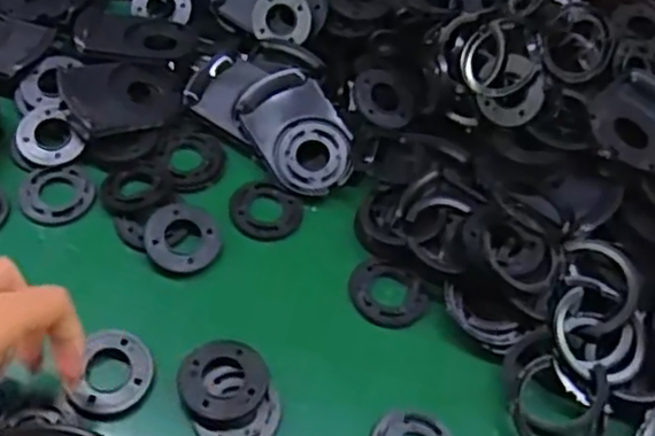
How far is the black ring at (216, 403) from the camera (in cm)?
37.1
